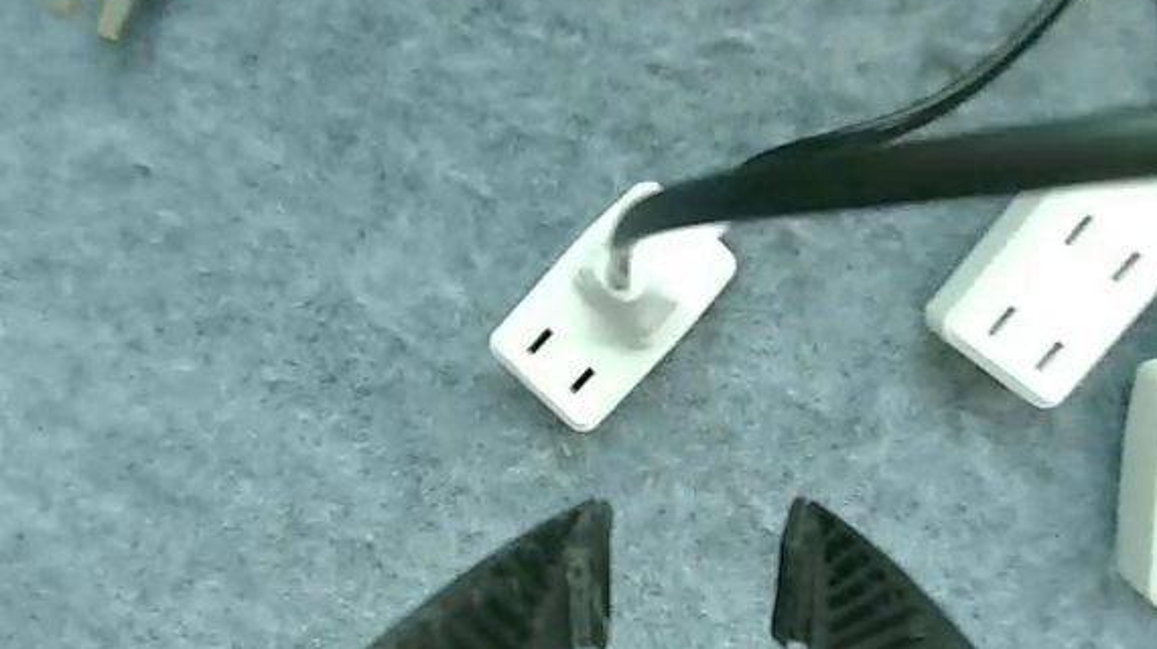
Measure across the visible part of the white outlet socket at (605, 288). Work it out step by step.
Actual size: about 2.9 cm
Edge pixels: (567, 252), (671, 349)
Size in pixels = sqrt((671 - 567)^2 + (349 - 252)^2) = 142 px
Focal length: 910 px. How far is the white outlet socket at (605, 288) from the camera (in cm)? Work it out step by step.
Distance = focal length * actual size / size in pixels = 910 * 2.9 / 142 = 18.6 cm
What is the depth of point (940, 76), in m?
0.192
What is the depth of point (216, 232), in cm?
21.4
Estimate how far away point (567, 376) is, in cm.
18.9
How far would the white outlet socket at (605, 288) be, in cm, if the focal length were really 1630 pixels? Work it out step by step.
Distance = focal length * actual size / size in pixels = 1630 * 2.9 / 142 = 33.3 cm
